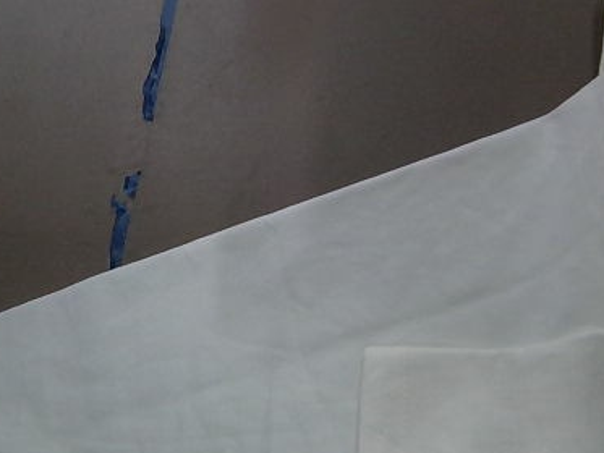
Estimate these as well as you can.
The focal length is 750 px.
I'd like to know the distance between point (10, 395) and point (431, 191). (Unit: mm) Return JSON.
Answer:
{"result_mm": 245}
How far does the camera sit from point (10, 395)? (Unit: mm) Return JSON.
Answer:
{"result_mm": 393}
From the camera's point of view, is point (42, 321) more than 200 mm away? Return JSON.
Answer:
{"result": true}
